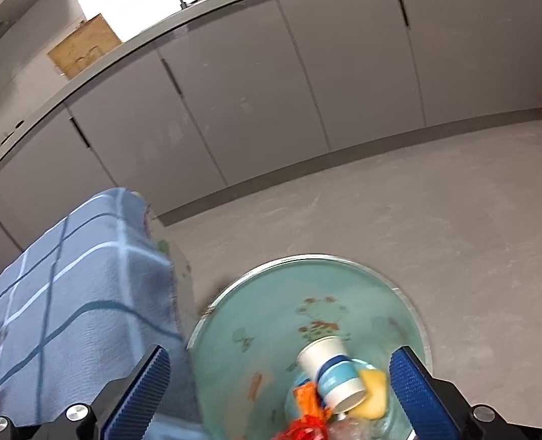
**Question:** distance from camera to the point at <528, 234>?
**Answer:** 66.0 cm or so.

**Question:** camera to the point at <186, 171> longer than camera to the point at <509, 263>? Yes or no?
**Answer:** yes

**Question:** Tell me how far into the scene the point at <428, 117> sits, measured from the camera.
**Answer:** Maybe 108.9 cm.

**Question:** The point at <509, 263> to the point at <146, 75>, how far?
**Answer:** Looks like 125.4 cm.

**Question:** If you stretched a string from the point at <298, 72> straight to the point at <186, 171>, how long would it be?
**Answer:** Looks like 56.4 cm.

**Question:** If I'm looking through this camera, how far away is the point at <370, 164>?
**Answer:** It's 116.0 cm away.

**Question:** Estimate how far from the lens the point at <146, 75> is.
**Answer:** Roughly 95.8 cm from the viewpoint.

**Question:** Work out how far the point at <298, 72> is from the camera's viewpoint.
**Answer:** Somewhere near 99.5 cm.

